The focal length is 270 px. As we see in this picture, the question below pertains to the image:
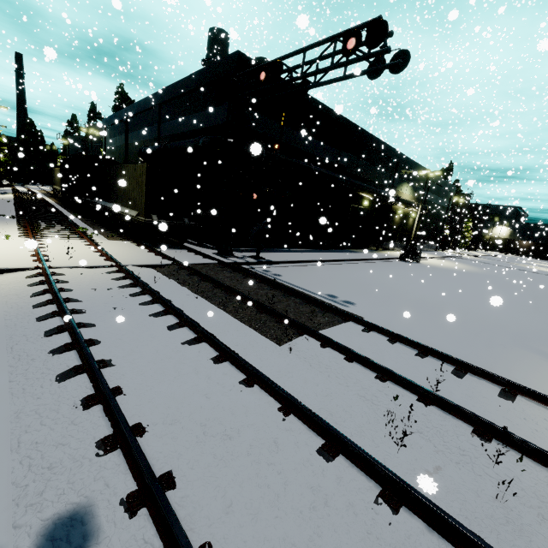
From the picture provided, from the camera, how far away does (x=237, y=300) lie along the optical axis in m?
8.68

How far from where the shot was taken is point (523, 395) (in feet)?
18.0

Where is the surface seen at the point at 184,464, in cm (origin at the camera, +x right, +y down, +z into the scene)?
(-100, 213, 307)

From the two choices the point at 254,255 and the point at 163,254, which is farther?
the point at 254,255

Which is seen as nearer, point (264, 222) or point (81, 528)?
point (81, 528)

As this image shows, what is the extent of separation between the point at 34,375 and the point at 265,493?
388 cm

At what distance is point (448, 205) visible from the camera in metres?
46.1

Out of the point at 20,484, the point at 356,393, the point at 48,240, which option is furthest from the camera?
the point at 48,240

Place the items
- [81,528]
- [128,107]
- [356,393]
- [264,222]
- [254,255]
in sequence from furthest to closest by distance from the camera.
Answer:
[128,107]
[254,255]
[264,222]
[356,393]
[81,528]

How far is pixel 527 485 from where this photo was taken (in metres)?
3.51

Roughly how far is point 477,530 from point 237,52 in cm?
1945

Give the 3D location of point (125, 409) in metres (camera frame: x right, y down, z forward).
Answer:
(-2.00, 1.83, 3.69)

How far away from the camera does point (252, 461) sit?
10.7 ft

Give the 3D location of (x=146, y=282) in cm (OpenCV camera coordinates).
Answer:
(-411, 29, 885)

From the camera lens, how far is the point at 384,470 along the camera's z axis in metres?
3.13

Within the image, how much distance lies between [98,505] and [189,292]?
6680mm

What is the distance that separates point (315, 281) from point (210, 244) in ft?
27.1

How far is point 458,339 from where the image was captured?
8.60 m

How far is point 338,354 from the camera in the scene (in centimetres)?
617

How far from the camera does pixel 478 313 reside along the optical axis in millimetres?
12016

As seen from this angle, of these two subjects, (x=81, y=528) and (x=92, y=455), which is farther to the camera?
(x=92, y=455)

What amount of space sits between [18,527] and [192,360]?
2853 mm

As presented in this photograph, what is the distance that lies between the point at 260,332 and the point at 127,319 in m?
3.14
